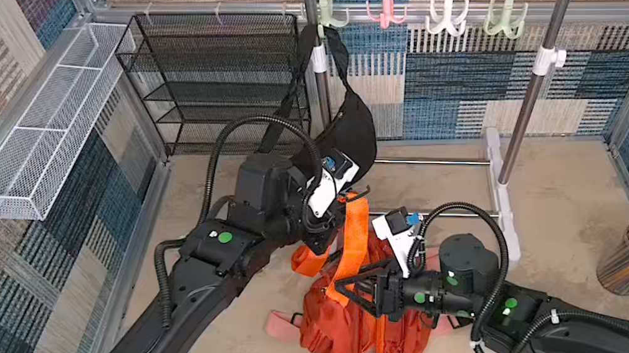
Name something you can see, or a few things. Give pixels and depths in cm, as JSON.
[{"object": "black mesh shelf rack", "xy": [188, 75], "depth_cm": 110.5}, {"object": "white hook", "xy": [458, 21], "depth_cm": 77.9}, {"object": "white wire basket", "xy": [85, 63], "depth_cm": 90.7}]
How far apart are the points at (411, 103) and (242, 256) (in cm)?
75.2
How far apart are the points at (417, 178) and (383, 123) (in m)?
0.180
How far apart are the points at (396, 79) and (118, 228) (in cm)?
72.1
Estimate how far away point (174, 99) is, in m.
1.119
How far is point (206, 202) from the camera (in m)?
0.612
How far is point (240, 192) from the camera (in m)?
0.566
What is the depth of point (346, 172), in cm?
65.5
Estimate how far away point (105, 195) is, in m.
1.014
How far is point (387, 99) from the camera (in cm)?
116.6
